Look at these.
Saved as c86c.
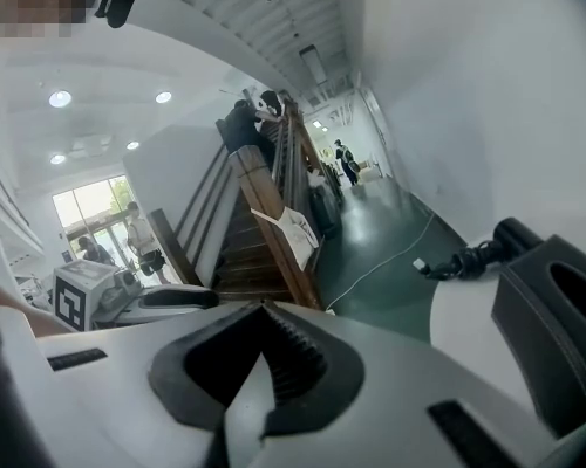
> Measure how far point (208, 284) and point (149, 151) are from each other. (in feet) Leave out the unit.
6.1
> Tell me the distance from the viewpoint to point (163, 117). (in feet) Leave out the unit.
13.4
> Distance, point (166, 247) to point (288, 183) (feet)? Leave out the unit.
4.8
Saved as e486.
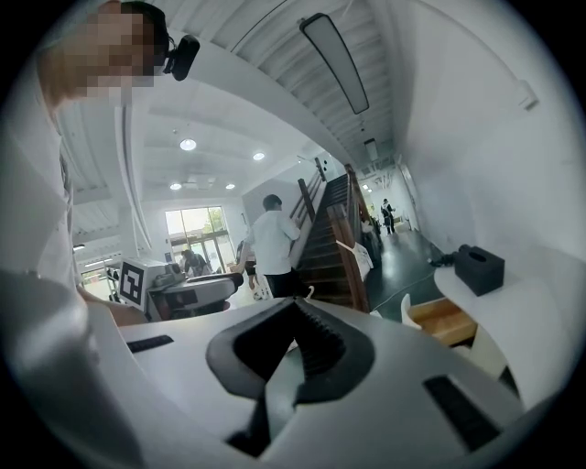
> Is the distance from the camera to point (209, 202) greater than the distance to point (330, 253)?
Yes.
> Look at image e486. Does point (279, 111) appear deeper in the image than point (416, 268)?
No.
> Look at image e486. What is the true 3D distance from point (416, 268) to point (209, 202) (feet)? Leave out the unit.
28.2
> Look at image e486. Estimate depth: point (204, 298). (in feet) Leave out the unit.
0.5
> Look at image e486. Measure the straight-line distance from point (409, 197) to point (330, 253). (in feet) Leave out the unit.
10.2
